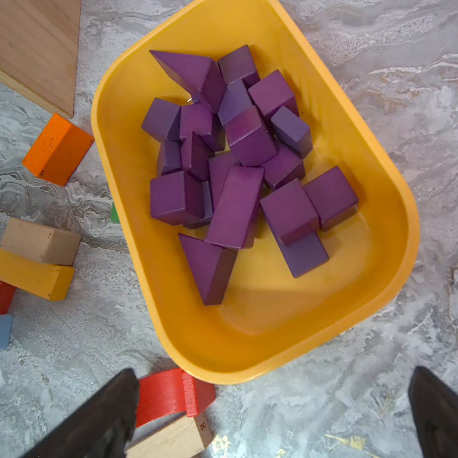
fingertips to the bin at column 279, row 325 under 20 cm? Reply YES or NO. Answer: YES
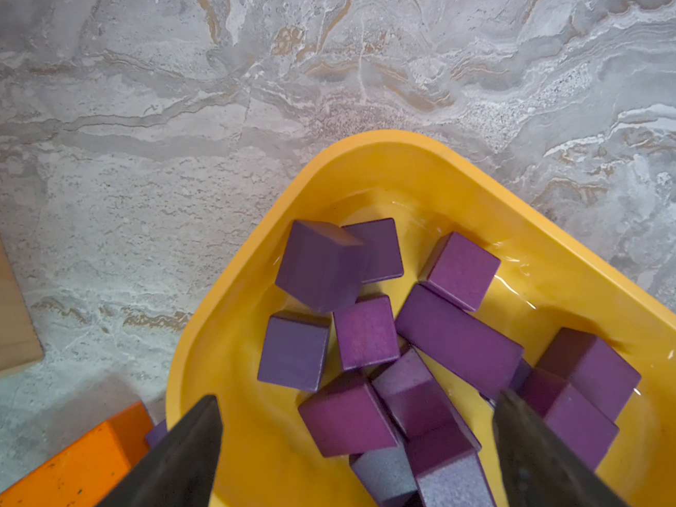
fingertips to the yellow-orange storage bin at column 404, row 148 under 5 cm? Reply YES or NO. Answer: NO
